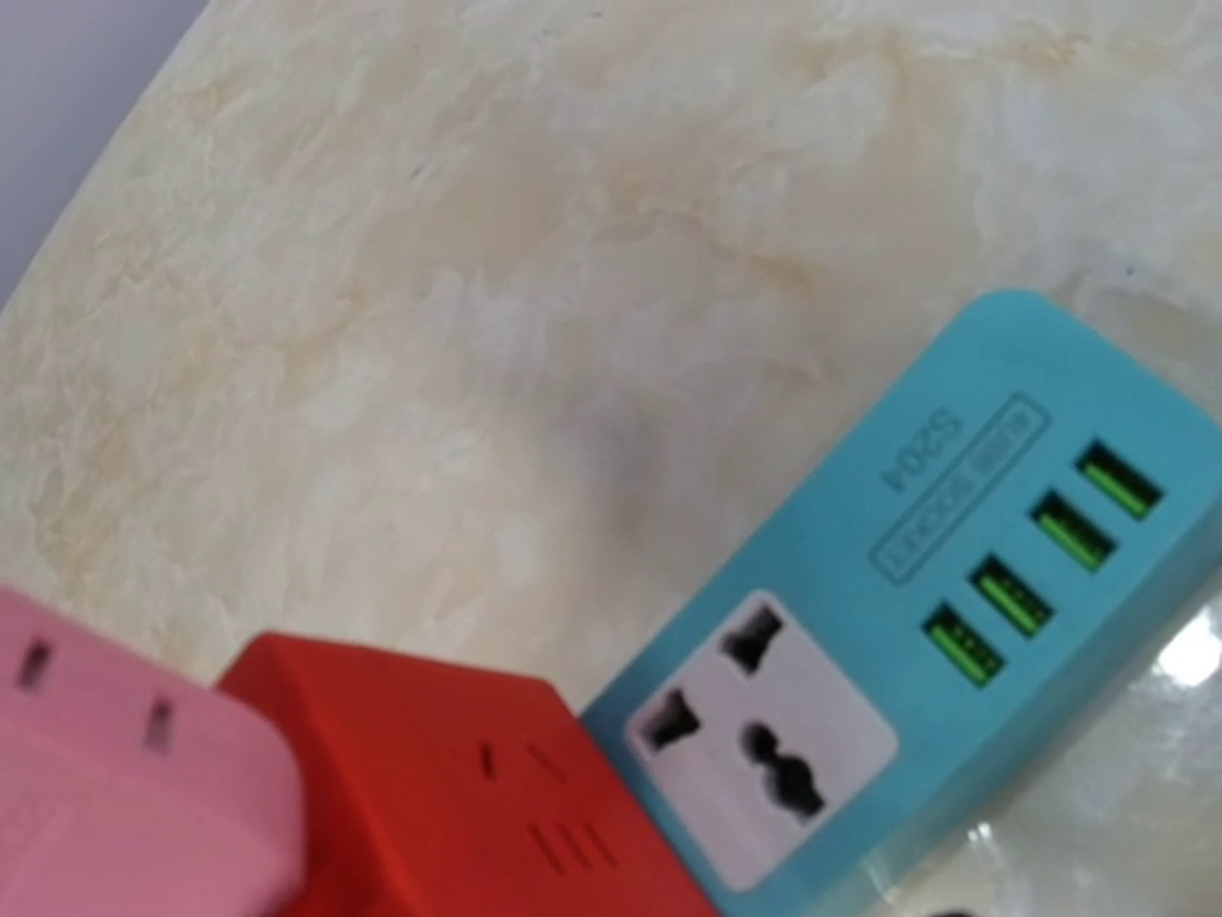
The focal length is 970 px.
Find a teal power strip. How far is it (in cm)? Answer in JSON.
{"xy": [982, 554], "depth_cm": 13.1}
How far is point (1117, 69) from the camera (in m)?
0.173
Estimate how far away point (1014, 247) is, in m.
0.175
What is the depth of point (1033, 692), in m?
0.121
